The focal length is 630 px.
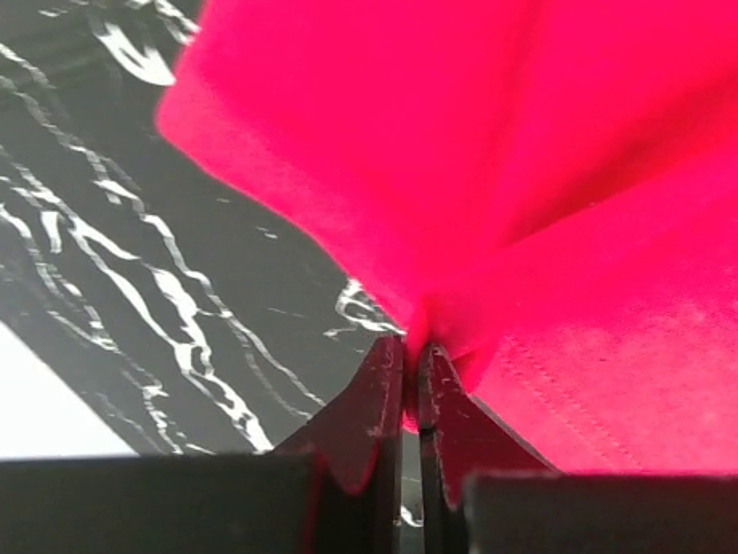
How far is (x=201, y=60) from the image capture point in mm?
170

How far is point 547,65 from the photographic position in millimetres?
119

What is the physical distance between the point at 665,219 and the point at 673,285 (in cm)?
1.7

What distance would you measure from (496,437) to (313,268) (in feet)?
0.38

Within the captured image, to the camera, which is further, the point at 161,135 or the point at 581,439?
the point at 161,135

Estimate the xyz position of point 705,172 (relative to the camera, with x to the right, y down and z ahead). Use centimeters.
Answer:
(6.5, -2.0, 11.5)

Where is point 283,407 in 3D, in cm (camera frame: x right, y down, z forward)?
(-3.3, 5.1, 24.7)

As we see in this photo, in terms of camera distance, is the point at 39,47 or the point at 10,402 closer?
the point at 39,47

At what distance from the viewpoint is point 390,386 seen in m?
0.11

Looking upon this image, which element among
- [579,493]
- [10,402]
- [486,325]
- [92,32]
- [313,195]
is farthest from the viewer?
[10,402]

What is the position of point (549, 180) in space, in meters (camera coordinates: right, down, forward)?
(0.038, -0.020, 0.129)

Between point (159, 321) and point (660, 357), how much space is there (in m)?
0.19

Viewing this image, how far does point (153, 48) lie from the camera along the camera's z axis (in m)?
0.18

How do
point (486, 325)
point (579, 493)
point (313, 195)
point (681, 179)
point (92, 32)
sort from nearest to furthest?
1. point (579, 493)
2. point (681, 179)
3. point (486, 325)
4. point (313, 195)
5. point (92, 32)

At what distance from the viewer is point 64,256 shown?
0.890 ft

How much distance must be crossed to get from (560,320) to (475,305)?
0.02m

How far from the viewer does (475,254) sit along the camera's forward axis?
0.14 metres

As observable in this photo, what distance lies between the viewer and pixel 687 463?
15.4cm

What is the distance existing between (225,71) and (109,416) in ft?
0.78

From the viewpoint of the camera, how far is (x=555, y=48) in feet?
0.38

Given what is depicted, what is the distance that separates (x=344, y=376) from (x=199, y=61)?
0.359ft

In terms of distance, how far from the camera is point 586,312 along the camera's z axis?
14.0 centimetres

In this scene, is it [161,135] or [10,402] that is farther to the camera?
[10,402]
